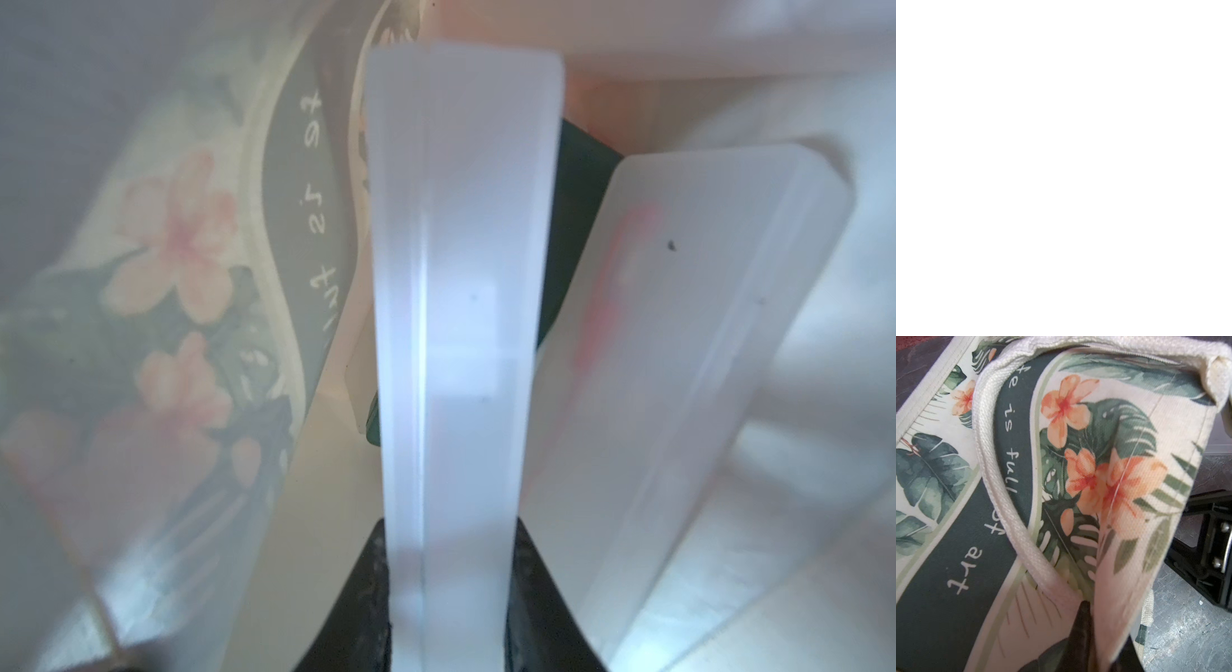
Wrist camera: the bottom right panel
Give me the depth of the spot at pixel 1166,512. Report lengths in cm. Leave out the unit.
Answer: 7.2
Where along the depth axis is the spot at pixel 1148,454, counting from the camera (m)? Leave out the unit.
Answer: 0.078
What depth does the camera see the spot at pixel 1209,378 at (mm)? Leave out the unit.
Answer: 72
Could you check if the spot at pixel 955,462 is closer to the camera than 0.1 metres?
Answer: no
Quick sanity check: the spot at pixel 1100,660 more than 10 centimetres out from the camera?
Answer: no
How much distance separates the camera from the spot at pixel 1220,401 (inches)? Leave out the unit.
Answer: 2.9
